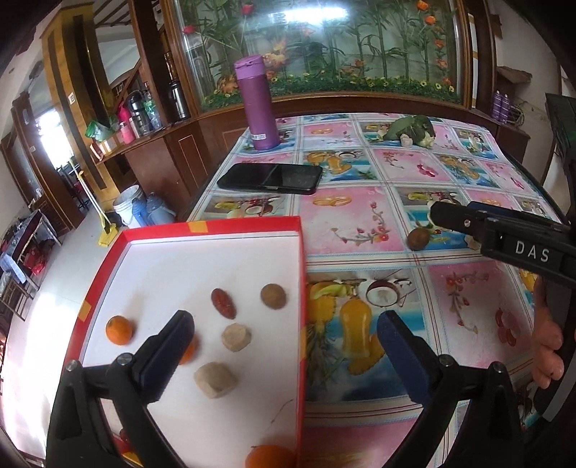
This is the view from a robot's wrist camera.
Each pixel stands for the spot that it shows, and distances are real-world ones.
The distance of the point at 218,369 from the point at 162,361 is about 3.3 inches.
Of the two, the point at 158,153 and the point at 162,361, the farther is the point at 158,153.
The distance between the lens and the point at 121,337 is 6.4 inches.
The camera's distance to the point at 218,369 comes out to 5.7 inches.
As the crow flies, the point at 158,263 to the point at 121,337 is 4.4 inches.
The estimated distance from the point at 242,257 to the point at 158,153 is 55.0 inches.
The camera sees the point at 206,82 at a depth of 41.8 inches.
